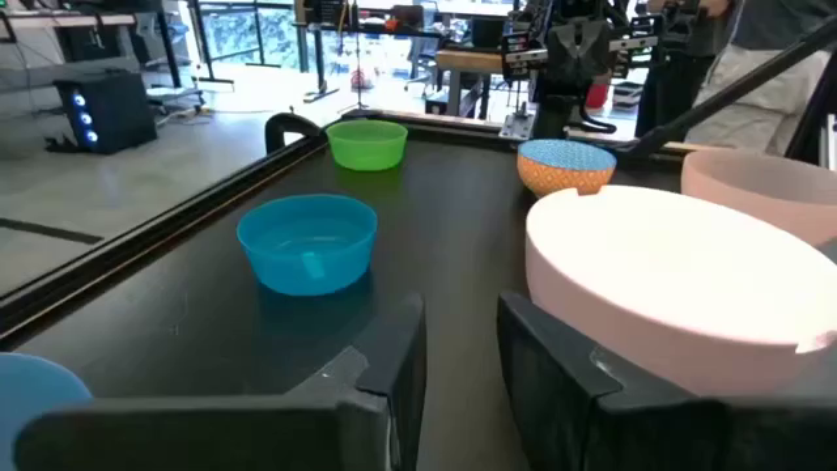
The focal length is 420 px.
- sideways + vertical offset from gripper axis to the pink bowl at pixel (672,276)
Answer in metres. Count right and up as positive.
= 0.181, -0.081
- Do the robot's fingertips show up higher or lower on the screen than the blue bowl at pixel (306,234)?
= lower
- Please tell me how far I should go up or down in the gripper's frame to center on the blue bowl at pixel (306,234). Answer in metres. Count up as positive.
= -0.080
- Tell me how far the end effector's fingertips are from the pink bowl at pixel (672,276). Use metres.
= 0.280
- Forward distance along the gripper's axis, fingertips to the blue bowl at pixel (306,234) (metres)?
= 0.293
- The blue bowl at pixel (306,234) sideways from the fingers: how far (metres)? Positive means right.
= -0.124
